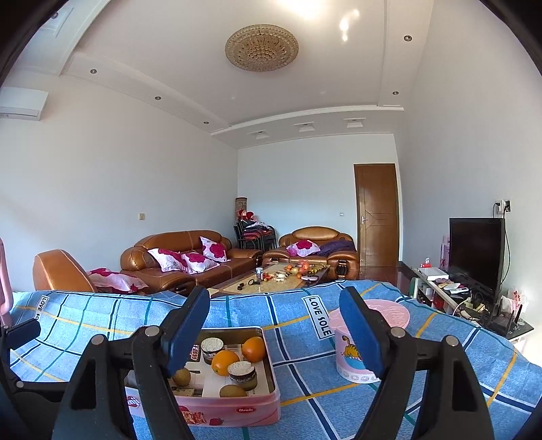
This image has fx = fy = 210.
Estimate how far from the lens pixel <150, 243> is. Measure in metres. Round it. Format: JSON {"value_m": 2.32}
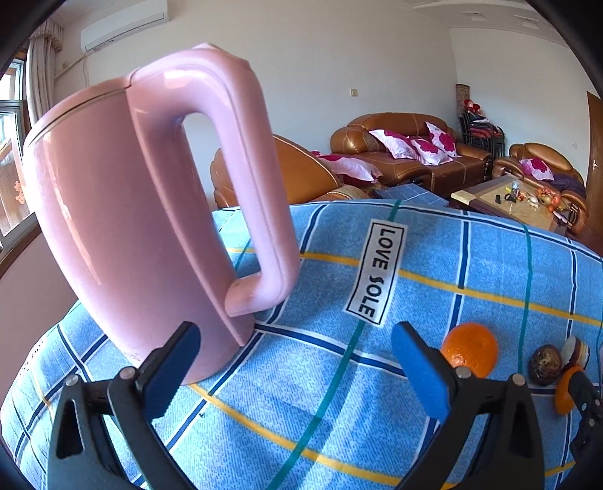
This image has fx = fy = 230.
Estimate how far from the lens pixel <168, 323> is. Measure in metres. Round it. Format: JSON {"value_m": 0.13}
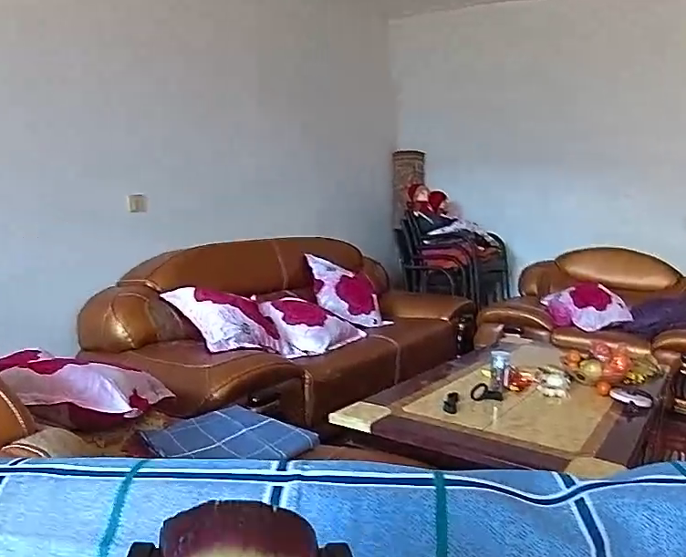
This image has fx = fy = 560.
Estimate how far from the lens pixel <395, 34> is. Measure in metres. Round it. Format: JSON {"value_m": 4.58}
